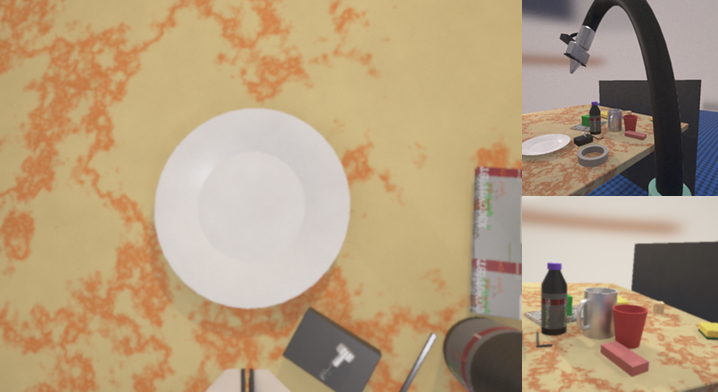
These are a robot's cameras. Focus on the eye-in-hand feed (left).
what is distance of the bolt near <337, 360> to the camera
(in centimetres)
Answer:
35.6 centimetres.
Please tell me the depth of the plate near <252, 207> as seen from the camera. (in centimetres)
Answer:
42.3 centimetres.
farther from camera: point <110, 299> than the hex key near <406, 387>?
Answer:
Yes.
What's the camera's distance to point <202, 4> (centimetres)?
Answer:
47.6 centimetres.
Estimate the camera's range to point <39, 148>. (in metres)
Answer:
0.491 metres.
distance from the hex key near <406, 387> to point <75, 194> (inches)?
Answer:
14.6 inches.
